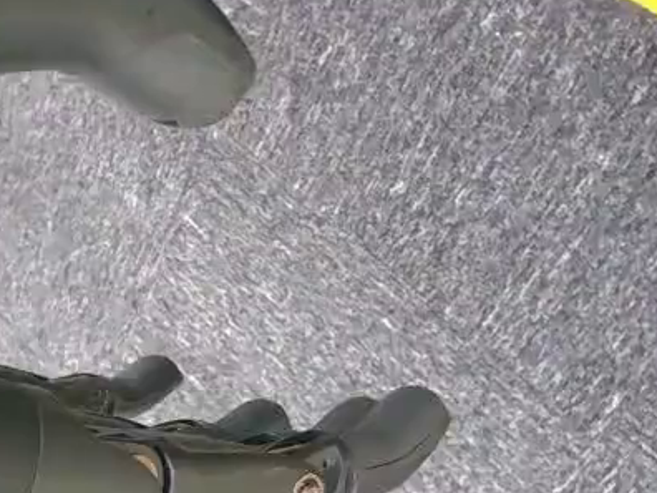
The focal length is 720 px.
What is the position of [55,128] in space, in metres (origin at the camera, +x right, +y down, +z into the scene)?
(-0.412, -0.178, 1.044)

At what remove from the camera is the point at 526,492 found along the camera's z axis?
2.337 ft

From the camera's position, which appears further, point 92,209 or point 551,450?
point 92,209

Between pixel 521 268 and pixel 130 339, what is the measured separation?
563 millimetres

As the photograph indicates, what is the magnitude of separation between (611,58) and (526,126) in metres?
0.089

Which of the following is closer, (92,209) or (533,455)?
(533,455)

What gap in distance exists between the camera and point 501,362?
2.334 feet

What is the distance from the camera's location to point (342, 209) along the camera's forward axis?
786mm

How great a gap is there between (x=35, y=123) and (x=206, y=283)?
0.411 meters

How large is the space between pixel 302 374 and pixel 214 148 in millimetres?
293

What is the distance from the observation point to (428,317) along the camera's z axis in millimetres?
746

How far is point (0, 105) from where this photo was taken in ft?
3.657

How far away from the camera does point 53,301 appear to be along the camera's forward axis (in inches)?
42.80

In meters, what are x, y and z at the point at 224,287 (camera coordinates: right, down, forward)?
(-0.131, 0.052, 0.891)

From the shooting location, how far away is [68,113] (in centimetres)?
102.3

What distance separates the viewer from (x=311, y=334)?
82.7cm

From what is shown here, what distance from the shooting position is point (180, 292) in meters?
0.933

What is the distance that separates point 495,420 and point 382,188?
0.257 metres

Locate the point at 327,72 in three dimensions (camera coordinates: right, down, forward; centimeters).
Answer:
(-0.3, -18.8, 77.7)

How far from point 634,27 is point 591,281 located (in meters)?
0.219
